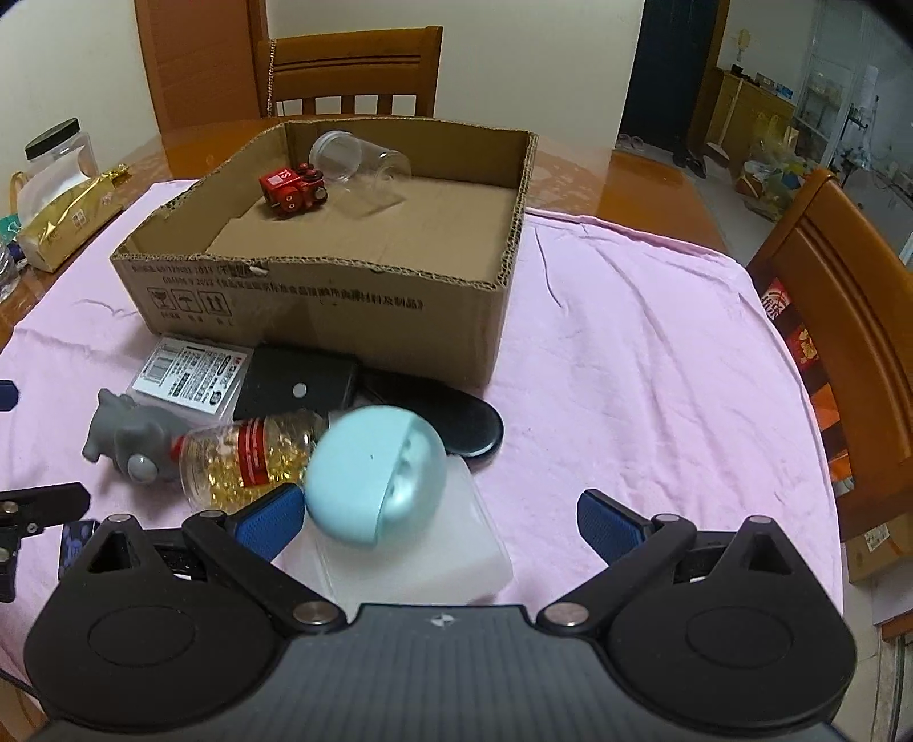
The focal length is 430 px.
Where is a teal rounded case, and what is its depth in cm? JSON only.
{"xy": [371, 474], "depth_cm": 12.9}
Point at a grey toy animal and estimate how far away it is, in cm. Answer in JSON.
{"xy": [123, 437], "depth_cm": 15.9}
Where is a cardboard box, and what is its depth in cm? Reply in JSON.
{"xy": [320, 309], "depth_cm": 20.4}
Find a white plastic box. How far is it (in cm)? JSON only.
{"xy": [411, 554], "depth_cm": 14.6}
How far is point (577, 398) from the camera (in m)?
0.238
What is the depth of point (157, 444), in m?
0.162
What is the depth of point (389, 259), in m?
0.285
